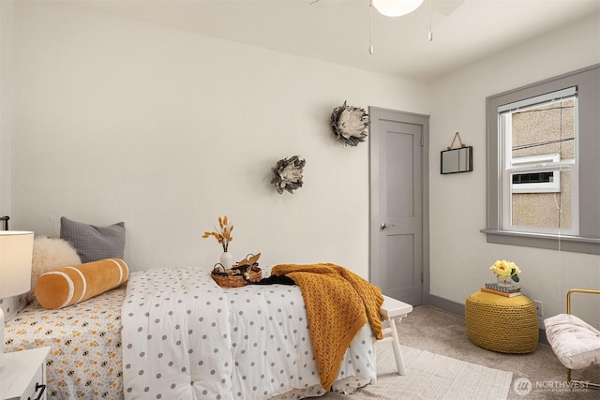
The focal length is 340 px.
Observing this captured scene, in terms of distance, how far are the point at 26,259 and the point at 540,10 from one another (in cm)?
341

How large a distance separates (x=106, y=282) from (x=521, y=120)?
3.55 meters

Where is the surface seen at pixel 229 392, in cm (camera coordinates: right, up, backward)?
(-35, -96, -171)

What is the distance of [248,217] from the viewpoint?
3055 mm

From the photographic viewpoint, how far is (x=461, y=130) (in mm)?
3596

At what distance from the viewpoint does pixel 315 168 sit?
3381mm

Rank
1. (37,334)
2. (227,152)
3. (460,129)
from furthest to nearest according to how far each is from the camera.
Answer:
(460,129) → (227,152) → (37,334)

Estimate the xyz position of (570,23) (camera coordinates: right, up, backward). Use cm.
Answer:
(211, 137, -268)

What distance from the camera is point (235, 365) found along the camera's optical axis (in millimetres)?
1797

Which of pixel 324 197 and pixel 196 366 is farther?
pixel 324 197

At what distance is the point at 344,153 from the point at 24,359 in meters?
2.90

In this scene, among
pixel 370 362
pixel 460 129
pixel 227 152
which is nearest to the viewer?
pixel 370 362

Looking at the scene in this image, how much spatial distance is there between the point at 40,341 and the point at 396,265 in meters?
3.16

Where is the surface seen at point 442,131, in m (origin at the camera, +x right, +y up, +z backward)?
(1.57, 0.76, -3.81)

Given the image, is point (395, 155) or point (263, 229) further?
point (395, 155)

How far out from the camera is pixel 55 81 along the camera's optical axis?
2.42 metres

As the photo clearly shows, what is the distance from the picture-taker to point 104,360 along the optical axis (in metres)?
1.58

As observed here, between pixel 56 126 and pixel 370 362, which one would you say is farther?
pixel 56 126

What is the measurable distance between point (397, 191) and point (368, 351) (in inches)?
83.8

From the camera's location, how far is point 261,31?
2.81 m

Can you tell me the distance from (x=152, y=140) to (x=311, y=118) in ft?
4.83

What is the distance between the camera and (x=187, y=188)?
281 cm

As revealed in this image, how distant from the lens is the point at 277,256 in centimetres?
318
